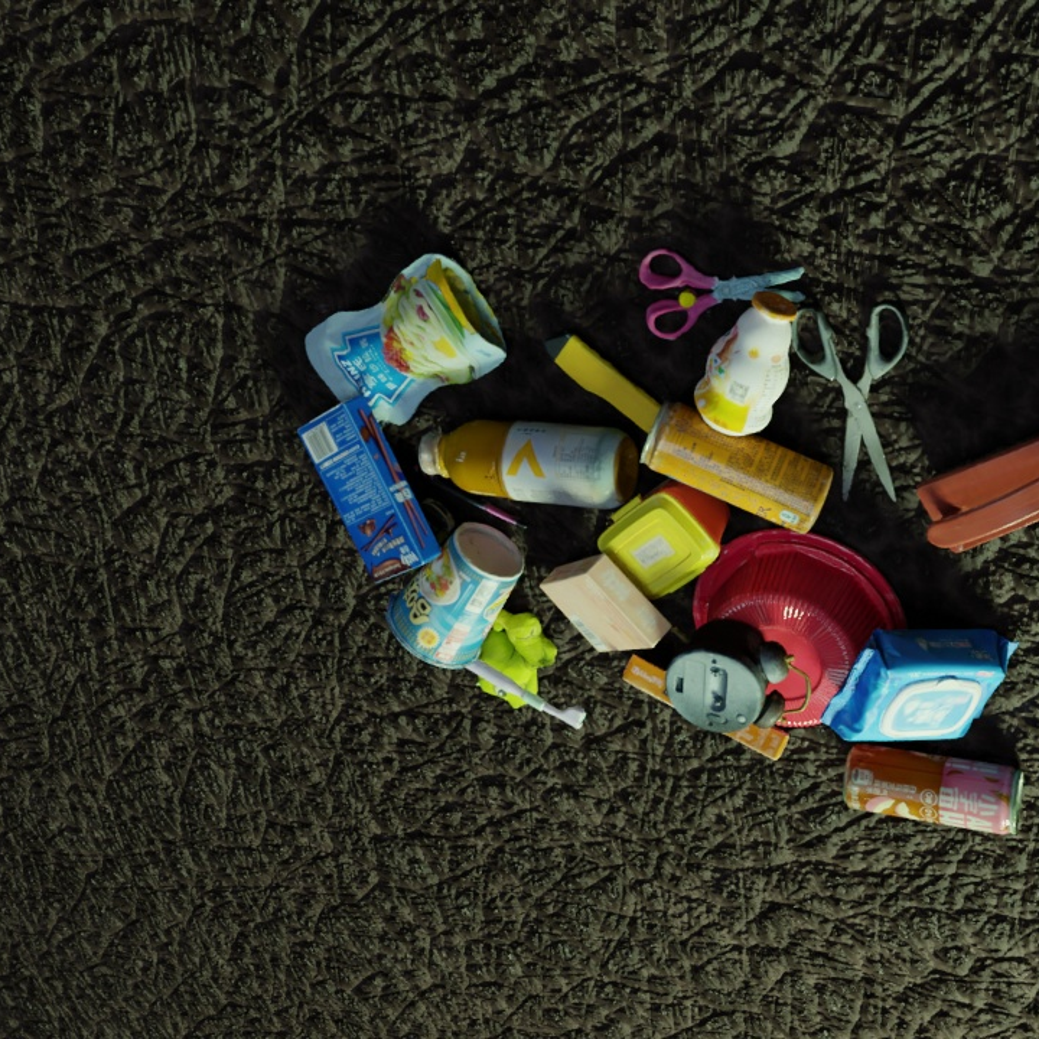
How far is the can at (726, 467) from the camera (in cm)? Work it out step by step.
Edge pixels: (649, 432), (823, 506)
Physical span ≈ 14.9 cm
Span in pixels = √((823 - 649)² + (506 - 432)²) = 189 px
Focal length ≈ 1320 px
Distance from the camera = focal length × physical span / span in pixels = 1320 × 14.9 / 189 = 104.1 cm
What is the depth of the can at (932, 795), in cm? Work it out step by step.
Edge pixels: (844, 773), (1020, 801)
Physical span ≈ 15.4 cm
Span in pixels = √((1020 - 844)² + (801 - 773)²) = 178 px
Distance from the camera = focal length × physical span / span in pixels = 1320 × 15.4 / 178 = 114.2 cm
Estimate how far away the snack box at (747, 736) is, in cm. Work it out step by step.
Edge pixels: (625, 667), (785, 749)
Physical span ≈ 16.0 cm
Span in pixels = √((785 - 625)² + (749 - 667)²) = 180 px
Distance from the camera = focal length × physical span / span in pixels = 1320 × 16.0 / 180 = 117.3 cm
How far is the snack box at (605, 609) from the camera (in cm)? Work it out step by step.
Edge pixels: (566, 564), (645, 649)
Physical span ≈ 10.0 cm
Span in pixels = √((645 - 566)² + (649 - 564)²) = 116 px
Distance from the camera = focal length × physical span / span in pixels = 1320 × 10.0 / 116 = 113.8 cm
